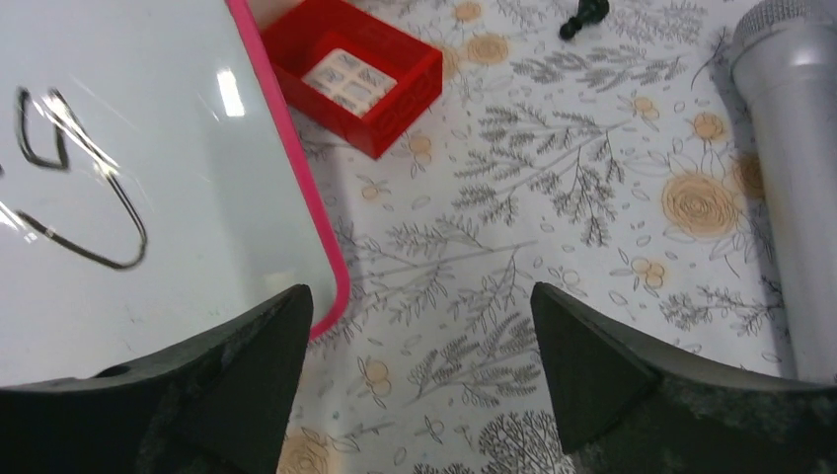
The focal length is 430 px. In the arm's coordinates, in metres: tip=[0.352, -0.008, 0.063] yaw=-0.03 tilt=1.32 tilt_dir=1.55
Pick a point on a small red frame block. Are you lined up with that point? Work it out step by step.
Small red frame block: pixel (324, 27)
Going straight down, the gripper lands at: (425, 335)
Error right in the image: about -0.064 m
Error up in the image: about 0.197 m
Image right, in the arm's axes = (cos(yaw), sin(yaw)) = (cos(-0.03), sin(-0.03)) = (1.000, -0.030)
Image up, in the arm's axes = (-sin(yaw), cos(yaw)) = (0.030, 1.000)
Move = error right * image right + error up * image up = -0.064 * (1.000, -0.030) + 0.197 * (0.030, 1.000) = (-0.058, 0.199) m
New position = tip + move = (0.352, -0.008) + (-0.058, 0.199) = (0.294, 0.191) m
Distance to move = sqrt((-0.058)^2 + 0.199^2) = 0.207 m
Lined up (within 0.02 m)? 0.207 >= 0.02, so no
